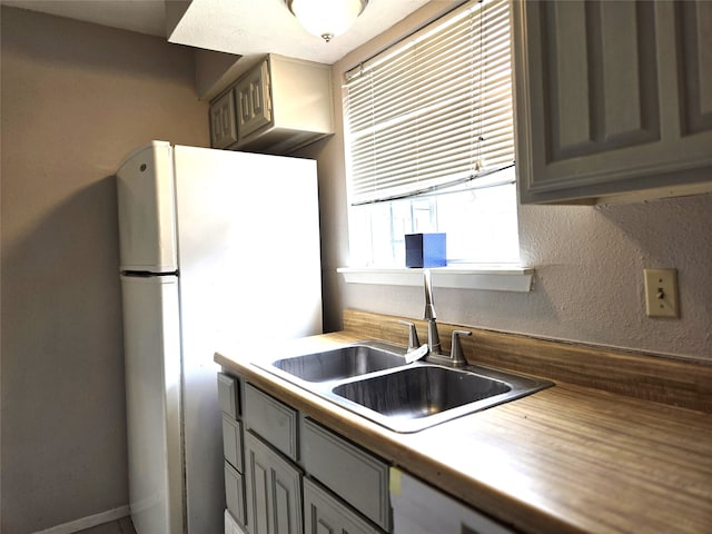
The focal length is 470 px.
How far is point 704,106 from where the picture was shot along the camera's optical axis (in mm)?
709

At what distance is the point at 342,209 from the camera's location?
7.25 ft

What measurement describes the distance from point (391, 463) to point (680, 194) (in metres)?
0.85

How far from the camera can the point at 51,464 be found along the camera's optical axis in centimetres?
230

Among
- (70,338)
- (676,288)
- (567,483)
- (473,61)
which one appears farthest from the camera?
(70,338)

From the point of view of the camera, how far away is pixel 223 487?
1.88 metres

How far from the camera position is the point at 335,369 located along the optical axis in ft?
6.03

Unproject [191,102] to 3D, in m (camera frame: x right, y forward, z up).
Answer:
(-0.95, 2.70, 0.95)

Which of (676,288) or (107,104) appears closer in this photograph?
(676,288)

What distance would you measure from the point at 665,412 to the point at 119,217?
7.67 feet

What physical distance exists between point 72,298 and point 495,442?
7.37 feet

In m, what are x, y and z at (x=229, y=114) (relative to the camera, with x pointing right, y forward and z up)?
(-0.67, 2.46, 0.81)

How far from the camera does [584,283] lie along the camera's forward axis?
4.07 feet

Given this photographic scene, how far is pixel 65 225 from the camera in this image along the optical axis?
2.36 meters

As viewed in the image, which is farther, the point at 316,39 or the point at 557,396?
the point at 316,39

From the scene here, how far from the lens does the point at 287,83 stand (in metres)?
2.10

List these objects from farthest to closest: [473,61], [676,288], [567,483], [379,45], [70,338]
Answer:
1. [70,338]
2. [379,45]
3. [473,61]
4. [676,288]
5. [567,483]

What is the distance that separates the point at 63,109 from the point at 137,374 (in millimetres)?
1390

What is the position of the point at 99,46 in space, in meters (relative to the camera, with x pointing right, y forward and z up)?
(-1.34, 2.45, 1.16)

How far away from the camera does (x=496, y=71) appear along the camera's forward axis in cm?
145

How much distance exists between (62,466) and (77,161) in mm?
1530

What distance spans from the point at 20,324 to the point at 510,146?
91.7 inches
